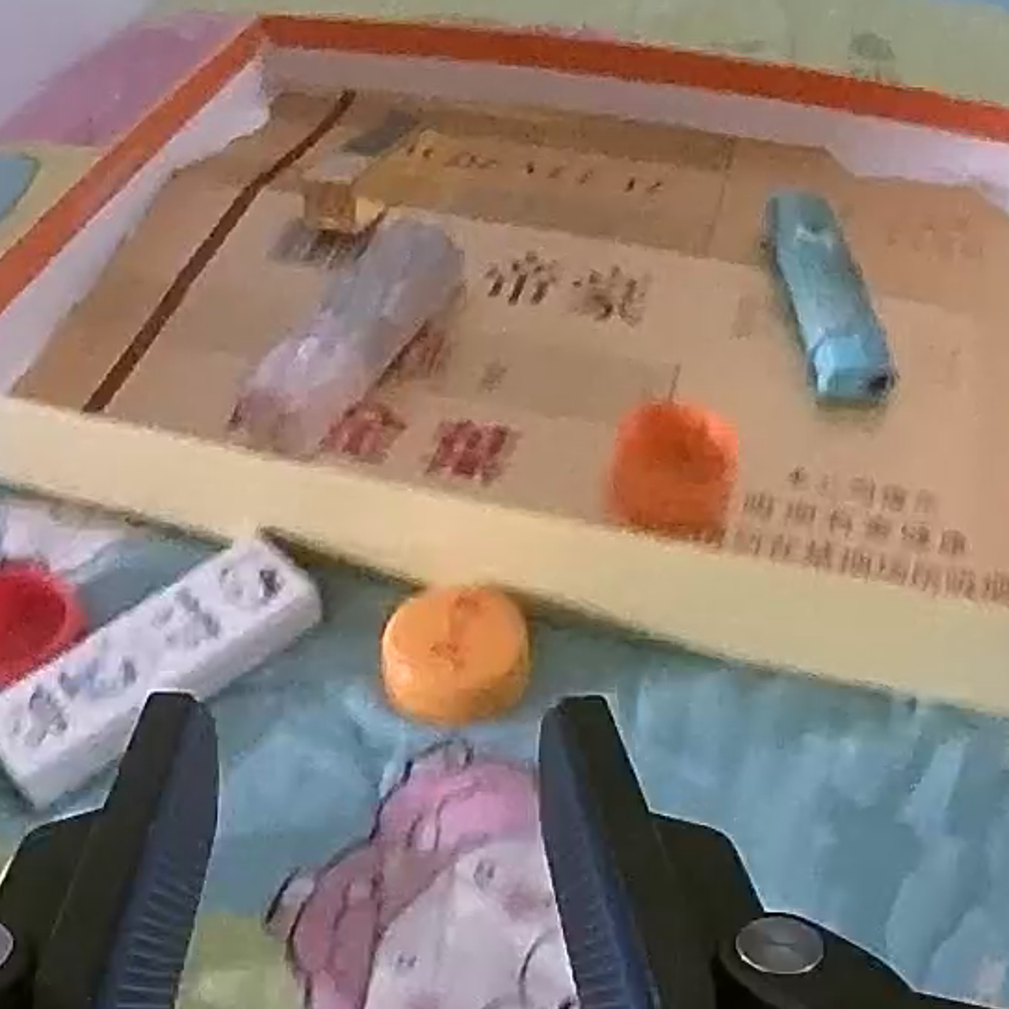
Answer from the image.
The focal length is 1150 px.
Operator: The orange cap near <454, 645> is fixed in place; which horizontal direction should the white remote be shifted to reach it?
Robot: Right.
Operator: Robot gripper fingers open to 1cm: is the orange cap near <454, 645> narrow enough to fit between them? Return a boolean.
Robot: False
